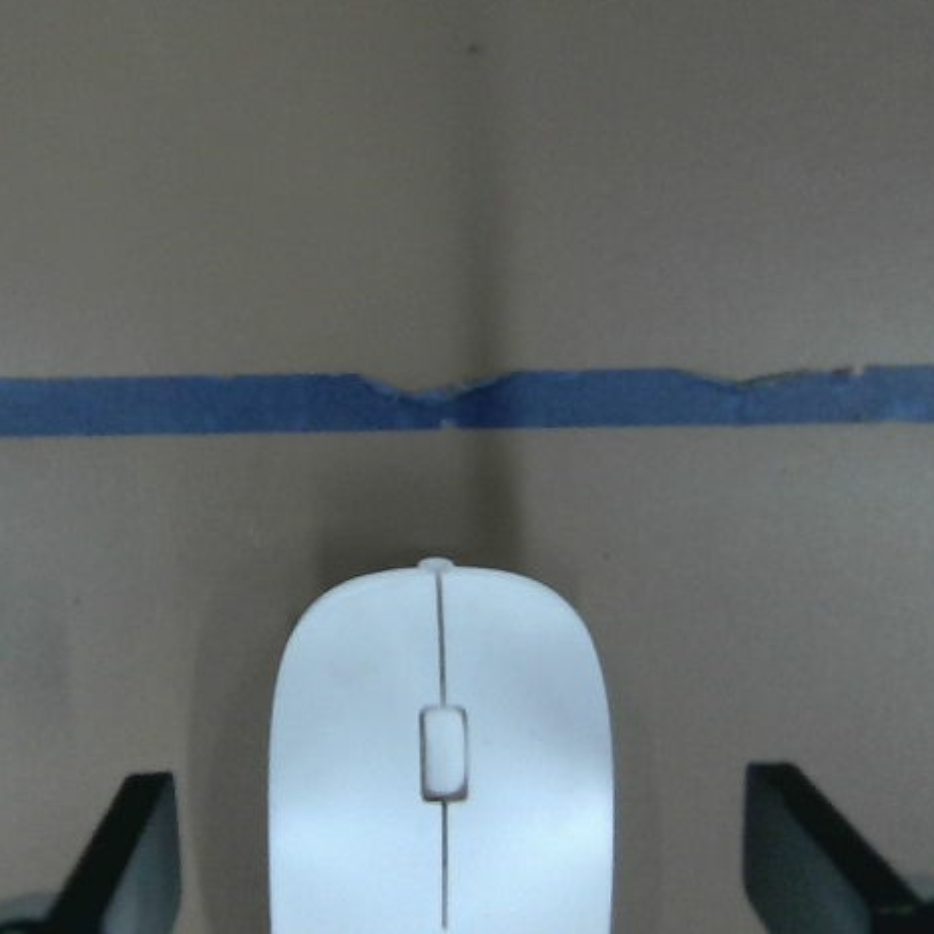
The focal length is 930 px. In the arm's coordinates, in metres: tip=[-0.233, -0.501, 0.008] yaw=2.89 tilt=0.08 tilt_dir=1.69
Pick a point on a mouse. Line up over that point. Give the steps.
Mouse: pixel (442, 772)
Where the gripper would land: (454, 788)
Gap right in the image ≈ -0.003 m
Gap up in the image ≈ 0.009 m
Image right, in the arm's axes = (cos(yaw), sin(yaw)) = (cos(2.89), sin(2.89)) = (-0.969, 0.249)
Image up, in the arm's axes = (-sin(yaw), cos(yaw)) = (-0.249, -0.969)
Move = gap right × image right + gap up × image up = -0.003 × (-0.969, 0.249) + 0.009 × (-0.249, -0.969) = (0.001, -0.009) m
Goal = tip + move = (-0.233, -0.501) + (0.001, -0.009) = (-0.232, -0.510) m
Distance to move = √(0.001² + (-0.009)²) = 0.009 m
Already lined up (within 0.02 m)? 0.009 < 0.02, so yes
